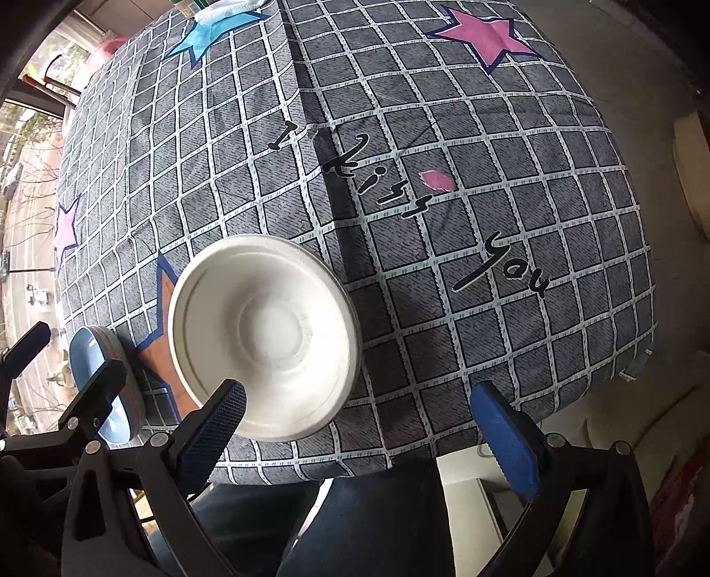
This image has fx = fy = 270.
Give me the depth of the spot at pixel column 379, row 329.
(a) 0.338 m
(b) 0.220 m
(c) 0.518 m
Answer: b
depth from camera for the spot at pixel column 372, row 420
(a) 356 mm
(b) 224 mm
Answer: b
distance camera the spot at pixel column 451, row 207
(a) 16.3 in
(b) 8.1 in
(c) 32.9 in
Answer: b
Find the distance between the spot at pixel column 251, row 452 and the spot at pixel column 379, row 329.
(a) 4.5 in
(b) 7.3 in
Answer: b
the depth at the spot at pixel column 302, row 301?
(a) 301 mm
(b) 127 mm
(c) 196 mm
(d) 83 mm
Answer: c
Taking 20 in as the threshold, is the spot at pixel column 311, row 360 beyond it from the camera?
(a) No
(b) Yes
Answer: a
